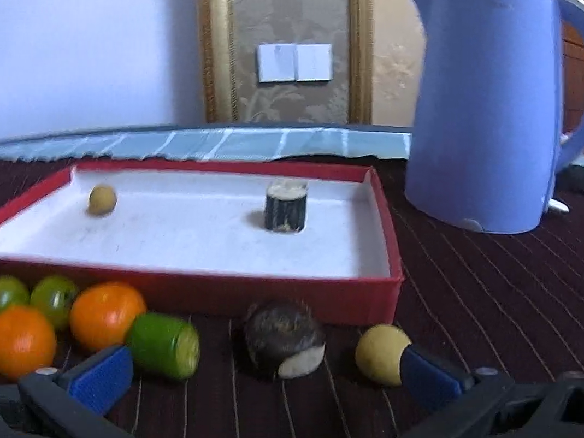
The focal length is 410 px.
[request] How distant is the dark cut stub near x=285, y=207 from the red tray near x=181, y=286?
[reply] about 4.7 inches
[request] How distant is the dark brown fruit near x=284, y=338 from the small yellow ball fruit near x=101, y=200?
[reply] about 9.7 inches
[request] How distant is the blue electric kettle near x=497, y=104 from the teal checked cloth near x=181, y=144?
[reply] about 17.6 inches
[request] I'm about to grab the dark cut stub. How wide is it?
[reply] about 1.3 inches
